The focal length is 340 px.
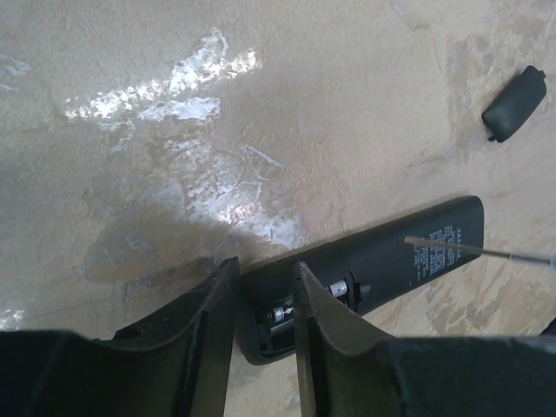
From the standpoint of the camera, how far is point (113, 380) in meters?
0.044

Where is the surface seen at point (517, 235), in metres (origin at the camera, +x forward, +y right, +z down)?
(0.286, 0.199, 0.021)

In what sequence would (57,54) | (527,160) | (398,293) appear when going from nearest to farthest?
(57,54) < (398,293) < (527,160)

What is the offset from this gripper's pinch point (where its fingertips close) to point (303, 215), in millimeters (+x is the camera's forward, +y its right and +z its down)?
(30, 19, -22)

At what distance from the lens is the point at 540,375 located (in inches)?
1.23

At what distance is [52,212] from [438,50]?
0.222 meters

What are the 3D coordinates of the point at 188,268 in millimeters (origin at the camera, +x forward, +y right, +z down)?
(154, -43, 26)

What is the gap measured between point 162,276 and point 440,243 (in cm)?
16.4

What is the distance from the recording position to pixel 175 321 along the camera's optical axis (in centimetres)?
8.1

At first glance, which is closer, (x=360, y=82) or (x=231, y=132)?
(x=231, y=132)

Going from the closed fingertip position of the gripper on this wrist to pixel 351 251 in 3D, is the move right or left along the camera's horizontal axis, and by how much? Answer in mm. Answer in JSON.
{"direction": "right", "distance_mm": 44}

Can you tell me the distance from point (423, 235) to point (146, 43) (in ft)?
0.573

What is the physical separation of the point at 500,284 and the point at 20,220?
33.1cm

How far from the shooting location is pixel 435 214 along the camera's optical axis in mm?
210

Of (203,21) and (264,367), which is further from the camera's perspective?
(264,367)

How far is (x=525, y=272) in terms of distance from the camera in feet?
0.992

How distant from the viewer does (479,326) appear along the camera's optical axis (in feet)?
0.920

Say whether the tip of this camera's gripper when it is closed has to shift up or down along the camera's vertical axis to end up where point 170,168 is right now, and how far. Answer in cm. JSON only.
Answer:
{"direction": "up", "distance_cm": 4.3}

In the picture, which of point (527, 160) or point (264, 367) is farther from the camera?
point (527, 160)

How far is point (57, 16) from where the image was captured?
116 mm

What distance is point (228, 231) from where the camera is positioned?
16.0cm

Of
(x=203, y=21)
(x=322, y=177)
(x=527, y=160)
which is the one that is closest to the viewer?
(x=203, y=21)

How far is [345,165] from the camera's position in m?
0.186

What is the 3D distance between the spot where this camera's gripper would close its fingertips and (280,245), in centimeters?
2.8

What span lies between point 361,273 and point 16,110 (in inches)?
6.50

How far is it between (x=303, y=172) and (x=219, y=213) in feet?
0.159

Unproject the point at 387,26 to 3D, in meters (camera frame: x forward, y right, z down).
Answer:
(0.184, 0.057, -0.102)
